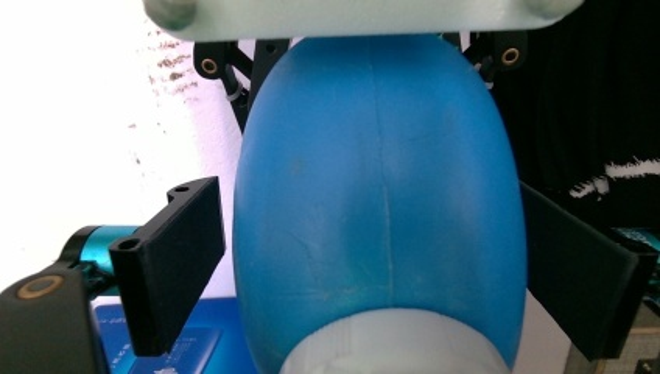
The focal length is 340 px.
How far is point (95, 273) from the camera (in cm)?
7.2
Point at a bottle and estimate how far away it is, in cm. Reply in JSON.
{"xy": [377, 211], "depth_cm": 6.0}
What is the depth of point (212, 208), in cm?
10.5
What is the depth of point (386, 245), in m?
0.060
